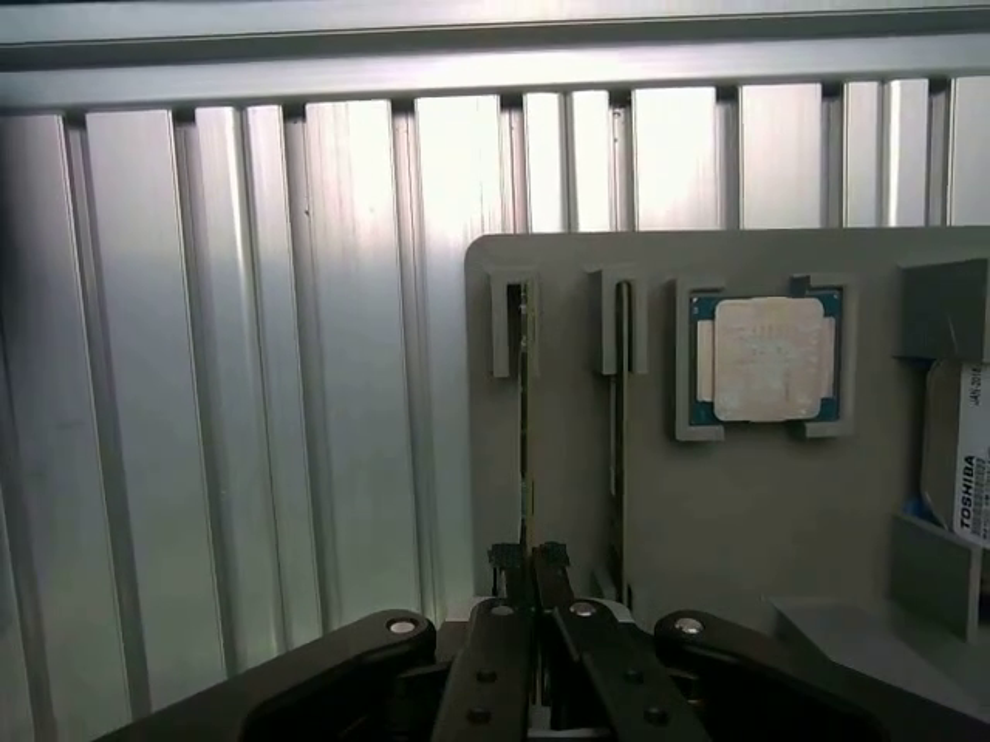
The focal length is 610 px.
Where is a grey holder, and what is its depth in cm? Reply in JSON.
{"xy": [741, 524], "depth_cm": 23.1}
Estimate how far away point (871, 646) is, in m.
0.21
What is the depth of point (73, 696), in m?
0.24
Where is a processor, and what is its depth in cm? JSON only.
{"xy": [766, 359], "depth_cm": 21.2}
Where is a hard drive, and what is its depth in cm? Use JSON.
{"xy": [966, 462], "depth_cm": 20.2}
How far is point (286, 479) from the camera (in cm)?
23.5
